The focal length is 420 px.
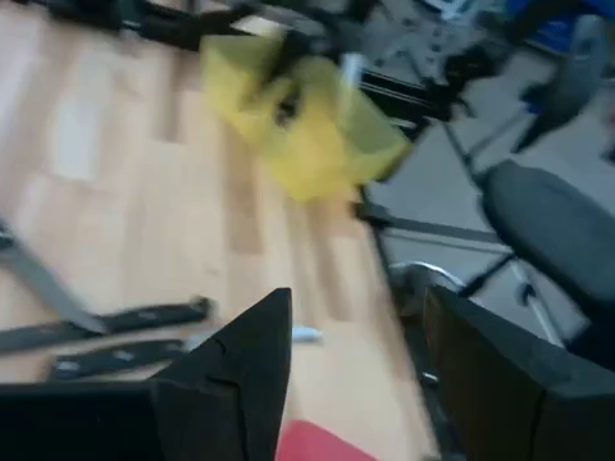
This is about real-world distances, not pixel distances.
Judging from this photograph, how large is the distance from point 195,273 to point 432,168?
2184 mm

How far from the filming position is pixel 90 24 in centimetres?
58.6

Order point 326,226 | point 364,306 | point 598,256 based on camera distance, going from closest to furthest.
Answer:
point 364,306, point 326,226, point 598,256

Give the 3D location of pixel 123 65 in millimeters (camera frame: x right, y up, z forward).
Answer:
(-243, 218, 560)

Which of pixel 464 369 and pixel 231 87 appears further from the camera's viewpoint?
pixel 231 87

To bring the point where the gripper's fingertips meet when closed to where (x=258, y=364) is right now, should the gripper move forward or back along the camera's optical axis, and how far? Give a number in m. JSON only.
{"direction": "back", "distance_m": 0.041}

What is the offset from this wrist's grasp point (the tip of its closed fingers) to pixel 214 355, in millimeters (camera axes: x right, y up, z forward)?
(-30, 0, -41)

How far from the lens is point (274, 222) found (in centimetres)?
48.2

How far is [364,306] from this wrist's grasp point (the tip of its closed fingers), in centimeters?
35.3

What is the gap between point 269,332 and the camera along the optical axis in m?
0.08

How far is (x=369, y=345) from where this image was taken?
0.42 meters

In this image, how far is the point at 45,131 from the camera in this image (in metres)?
0.44

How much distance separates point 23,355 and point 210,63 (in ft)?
1.31

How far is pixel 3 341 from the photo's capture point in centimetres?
30.7

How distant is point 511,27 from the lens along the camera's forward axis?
0.69 meters

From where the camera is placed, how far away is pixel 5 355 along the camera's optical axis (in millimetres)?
305

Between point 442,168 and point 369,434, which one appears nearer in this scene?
point 369,434

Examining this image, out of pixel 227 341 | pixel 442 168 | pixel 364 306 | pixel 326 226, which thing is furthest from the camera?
pixel 442 168

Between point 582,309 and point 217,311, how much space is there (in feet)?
2.64

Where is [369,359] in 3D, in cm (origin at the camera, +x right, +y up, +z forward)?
(6.3, -13.0, 41.4)

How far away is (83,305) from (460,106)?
2.421ft

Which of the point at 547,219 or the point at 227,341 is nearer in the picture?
the point at 227,341

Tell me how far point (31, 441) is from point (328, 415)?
14.22 inches

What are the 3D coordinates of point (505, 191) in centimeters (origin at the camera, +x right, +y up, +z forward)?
(47.8, 9.4, 97.9)

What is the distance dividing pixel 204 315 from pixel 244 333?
1.027 feet

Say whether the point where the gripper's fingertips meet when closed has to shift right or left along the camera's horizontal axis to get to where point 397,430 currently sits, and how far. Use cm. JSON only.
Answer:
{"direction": "right", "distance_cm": 6.9}

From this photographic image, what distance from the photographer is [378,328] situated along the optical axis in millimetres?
442
